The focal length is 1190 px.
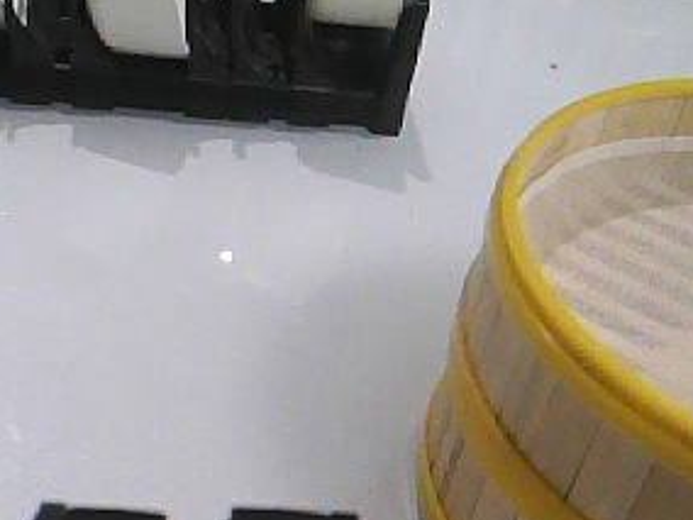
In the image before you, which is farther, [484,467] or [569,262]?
[569,262]

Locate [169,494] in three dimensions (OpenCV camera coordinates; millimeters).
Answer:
(-66, 87, 439)

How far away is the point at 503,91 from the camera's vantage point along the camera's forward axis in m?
0.748

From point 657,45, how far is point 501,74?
13.2cm

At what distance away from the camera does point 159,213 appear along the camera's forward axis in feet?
1.909

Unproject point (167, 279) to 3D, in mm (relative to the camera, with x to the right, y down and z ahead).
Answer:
(-82, 9, 543)

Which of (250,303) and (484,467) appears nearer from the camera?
(484,467)

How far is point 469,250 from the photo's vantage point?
0.606 meters

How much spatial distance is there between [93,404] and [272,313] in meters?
0.101

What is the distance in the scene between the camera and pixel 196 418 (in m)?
0.473

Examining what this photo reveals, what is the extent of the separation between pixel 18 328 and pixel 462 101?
335mm

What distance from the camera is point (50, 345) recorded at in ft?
1.613

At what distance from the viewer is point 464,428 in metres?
0.416

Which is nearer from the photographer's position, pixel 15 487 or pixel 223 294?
pixel 15 487

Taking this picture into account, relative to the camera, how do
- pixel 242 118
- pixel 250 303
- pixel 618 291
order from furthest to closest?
pixel 242 118
pixel 250 303
pixel 618 291

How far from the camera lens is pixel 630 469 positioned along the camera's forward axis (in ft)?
1.134

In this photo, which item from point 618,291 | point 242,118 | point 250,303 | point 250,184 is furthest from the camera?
point 242,118

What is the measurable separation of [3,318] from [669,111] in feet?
0.913

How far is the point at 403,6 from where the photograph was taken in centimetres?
64.9

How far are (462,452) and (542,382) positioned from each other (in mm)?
68

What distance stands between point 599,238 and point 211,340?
16.6 centimetres

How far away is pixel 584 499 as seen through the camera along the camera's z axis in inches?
14.34

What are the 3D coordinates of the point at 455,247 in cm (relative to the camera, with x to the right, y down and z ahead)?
(5.3, -0.6, 60.5)
